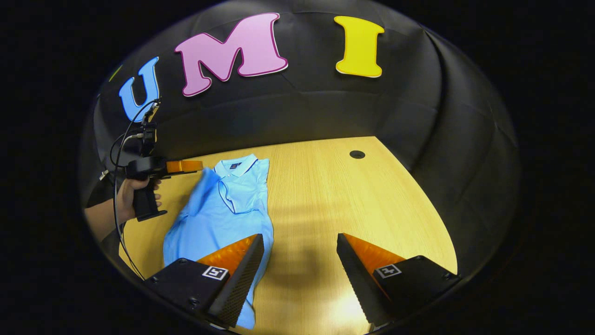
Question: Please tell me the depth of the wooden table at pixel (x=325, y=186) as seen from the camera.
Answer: 37.6 centimeters

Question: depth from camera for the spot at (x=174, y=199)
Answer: 39.7 centimeters

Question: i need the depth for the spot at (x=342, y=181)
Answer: 38.2 centimeters

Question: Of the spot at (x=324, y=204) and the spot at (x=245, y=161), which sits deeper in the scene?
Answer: the spot at (x=245, y=161)

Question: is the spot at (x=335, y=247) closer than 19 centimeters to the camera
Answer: no

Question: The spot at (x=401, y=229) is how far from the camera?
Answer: 23.1 centimeters

